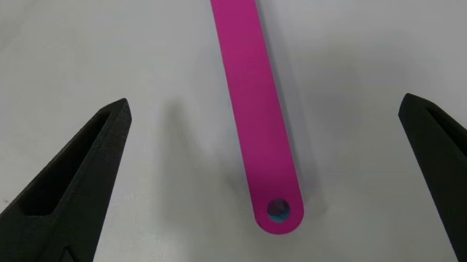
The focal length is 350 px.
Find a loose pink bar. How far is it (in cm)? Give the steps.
Position in the image: (252, 92)
Edge pixels: (230, 97), (276, 87)
Apparent size = √((276 − 230)² + (97 − 87)²) = 47 px
Physical size ≈ 2.0 cm
Depth = focal length × physical size / apparent size = 350 × 2.0 / 47 = 14.9 cm
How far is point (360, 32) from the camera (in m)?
0.167
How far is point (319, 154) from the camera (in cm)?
15.5
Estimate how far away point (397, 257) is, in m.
0.144
